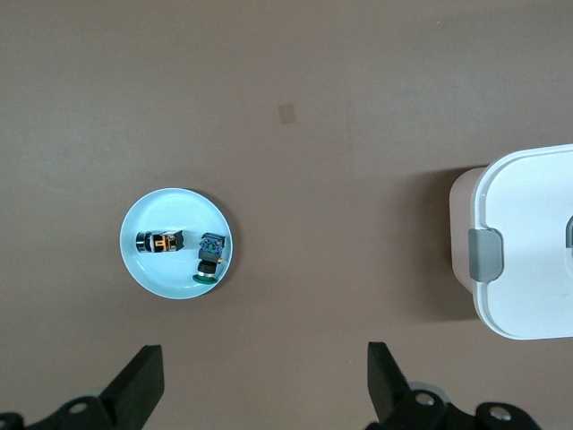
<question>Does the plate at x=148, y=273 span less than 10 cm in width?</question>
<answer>No.</answer>
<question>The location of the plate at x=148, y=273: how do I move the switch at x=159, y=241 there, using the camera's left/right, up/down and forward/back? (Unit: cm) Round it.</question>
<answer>left 4; down 6; forward 4</answer>
